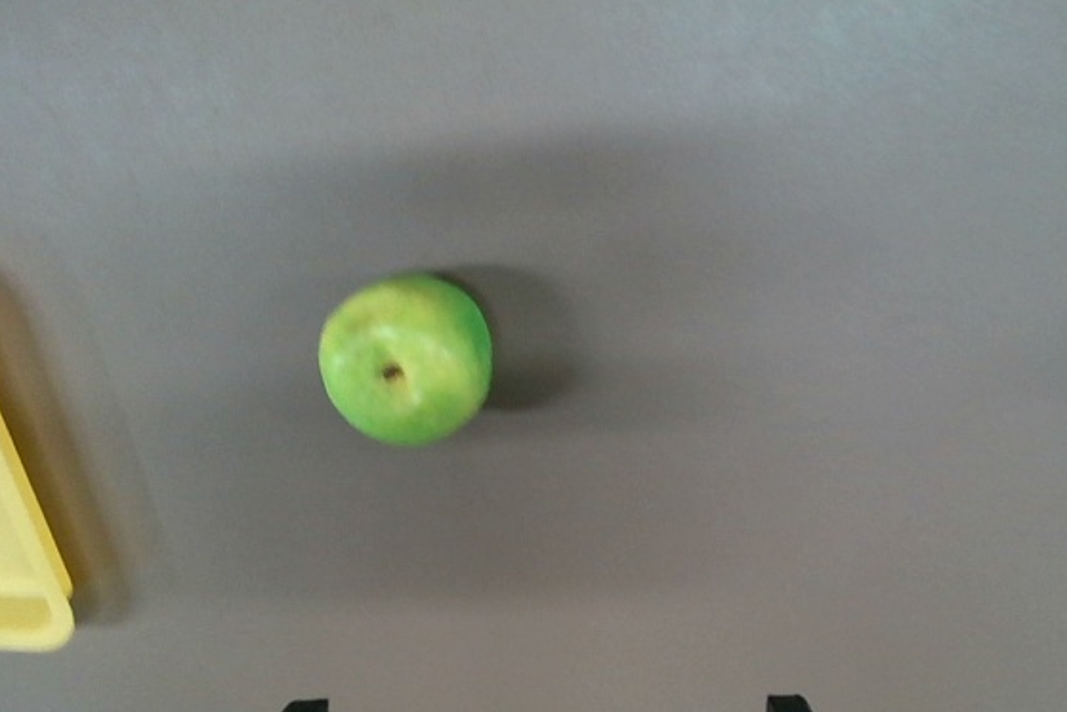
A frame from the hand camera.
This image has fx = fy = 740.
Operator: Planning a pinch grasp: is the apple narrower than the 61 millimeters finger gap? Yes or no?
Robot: no
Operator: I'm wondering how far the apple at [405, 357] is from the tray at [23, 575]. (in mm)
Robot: 375
